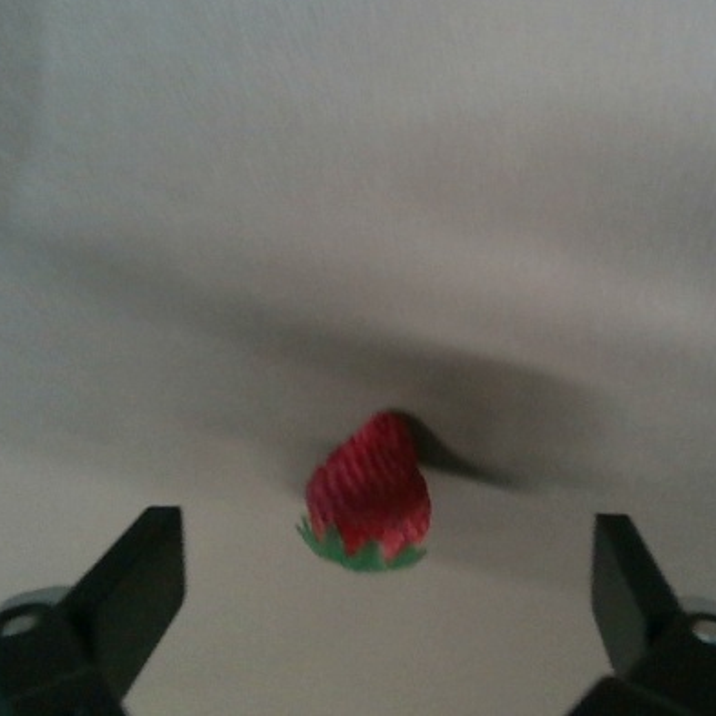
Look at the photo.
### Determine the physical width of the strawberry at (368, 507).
Approx. 3.0cm.

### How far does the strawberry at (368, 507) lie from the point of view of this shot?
Approx. 16.5cm.

